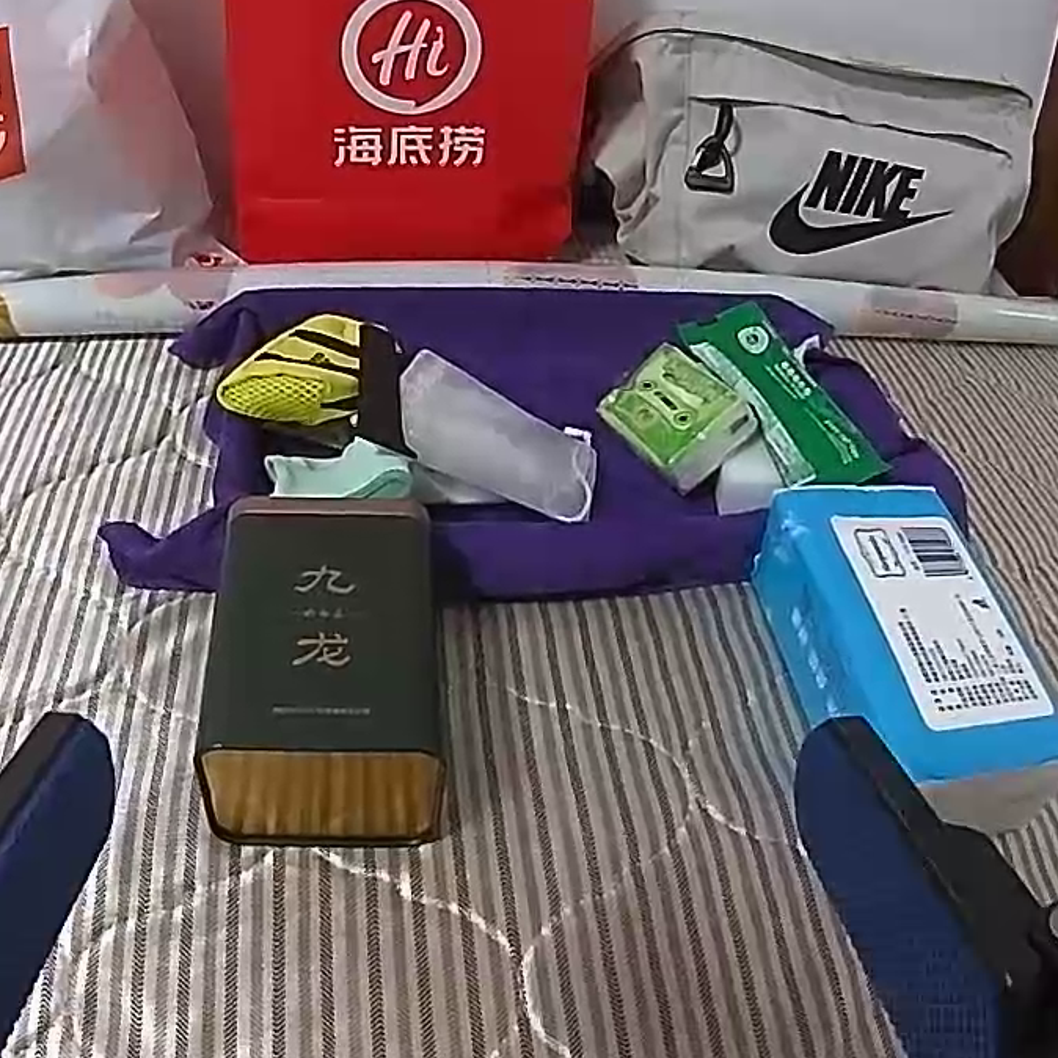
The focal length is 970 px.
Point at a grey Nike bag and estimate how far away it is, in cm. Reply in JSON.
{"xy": [818, 162], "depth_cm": 59.0}
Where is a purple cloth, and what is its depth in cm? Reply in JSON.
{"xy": [598, 547], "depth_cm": 40.7}
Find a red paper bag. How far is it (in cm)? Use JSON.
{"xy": [410, 68], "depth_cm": 55.3}
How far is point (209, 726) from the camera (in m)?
0.288
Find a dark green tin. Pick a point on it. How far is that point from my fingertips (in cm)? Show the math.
Where the fingertips would meet: at (453, 716), depth ≈ 13.1 cm
Dark green tin: at (327, 672), depth ≈ 30.7 cm
Ahead = object depth − fingertip depth = 30.7 − 13.1 = 17.6 cm
Right of the fingertips ≈ -4.1 cm
Down from the fingertips ≈ 3.2 cm
Straight-line distance = √(ahead² + right² + down²) = √(17.6² + (-4.1)² + 3.2²) = 18.4 cm
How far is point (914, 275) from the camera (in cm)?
61.9
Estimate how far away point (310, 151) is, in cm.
58.3
